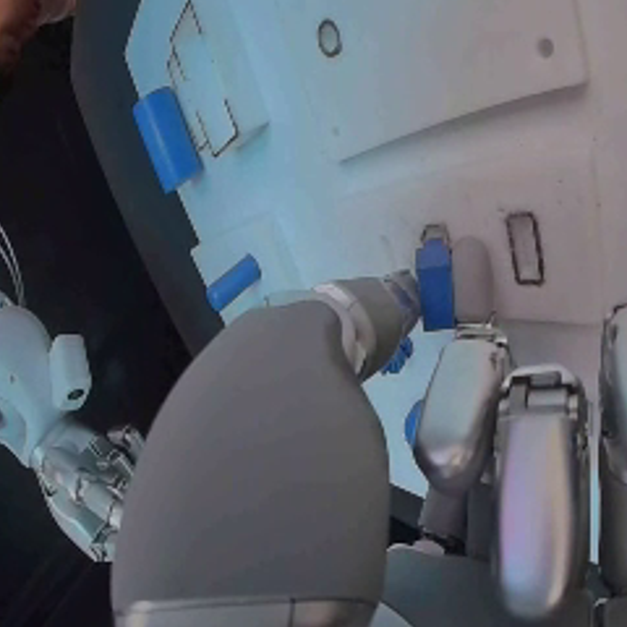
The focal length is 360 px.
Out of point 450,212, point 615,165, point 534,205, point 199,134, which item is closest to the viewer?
point 615,165

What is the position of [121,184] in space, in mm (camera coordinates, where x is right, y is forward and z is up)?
(-288, 499, 152)

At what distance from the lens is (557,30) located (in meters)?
0.077

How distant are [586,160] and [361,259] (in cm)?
11.4

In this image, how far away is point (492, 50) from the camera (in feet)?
0.307

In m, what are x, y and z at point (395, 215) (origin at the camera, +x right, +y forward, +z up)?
(0.035, 0.155, 0.035)

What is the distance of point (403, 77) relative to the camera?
0.121m

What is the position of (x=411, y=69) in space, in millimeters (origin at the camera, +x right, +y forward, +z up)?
(32, 117, 72)

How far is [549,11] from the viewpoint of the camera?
0.076 m

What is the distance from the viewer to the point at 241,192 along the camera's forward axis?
0.251m

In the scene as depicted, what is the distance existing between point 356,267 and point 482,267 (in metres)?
0.076

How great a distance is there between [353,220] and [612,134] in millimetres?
119

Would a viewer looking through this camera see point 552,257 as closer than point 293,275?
Yes

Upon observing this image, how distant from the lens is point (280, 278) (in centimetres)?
24.5

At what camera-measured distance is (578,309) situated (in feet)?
0.354

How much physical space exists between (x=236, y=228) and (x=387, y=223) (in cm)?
13.7

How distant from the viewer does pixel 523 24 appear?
83 millimetres

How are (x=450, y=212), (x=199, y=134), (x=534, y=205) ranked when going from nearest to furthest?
(x=534, y=205)
(x=450, y=212)
(x=199, y=134)

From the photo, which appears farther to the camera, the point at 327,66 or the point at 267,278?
the point at 267,278

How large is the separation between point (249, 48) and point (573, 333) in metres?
0.197

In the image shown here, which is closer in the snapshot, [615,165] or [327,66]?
[615,165]

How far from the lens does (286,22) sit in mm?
151

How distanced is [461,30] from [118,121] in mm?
445
